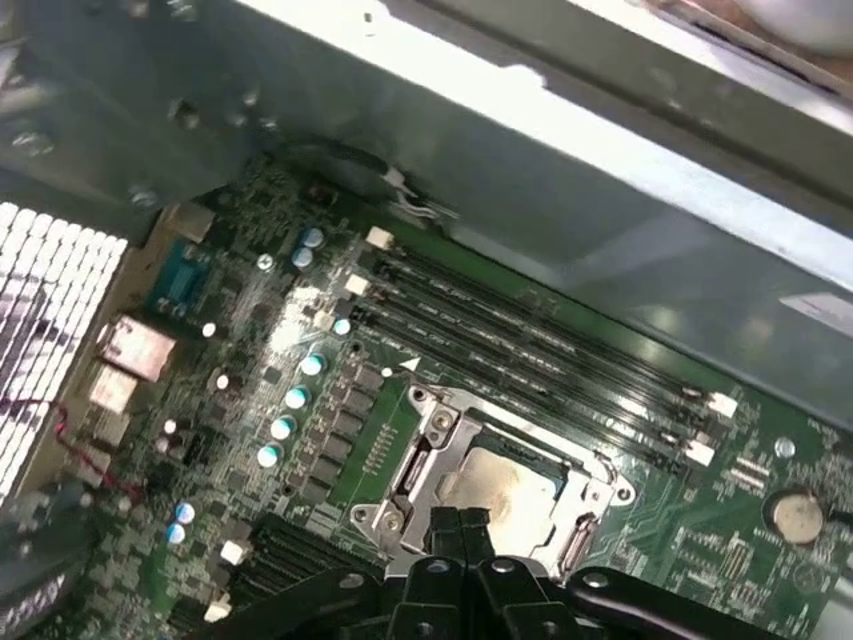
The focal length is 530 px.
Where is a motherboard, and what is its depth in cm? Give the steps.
Location: (327, 374)
Edge pixels: (90, 398), (773, 397)
Size in the image = sqrt((773 - 90)**2 + (398 - 397)**2) = 683 px
Physical size ~ 27.0 cm
Distance from the camera = focal length * physical size / size in the image = 530 * 27.0 / 683 = 21.0 cm
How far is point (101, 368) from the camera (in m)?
0.193
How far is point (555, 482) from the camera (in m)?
0.214
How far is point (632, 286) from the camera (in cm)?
16.4
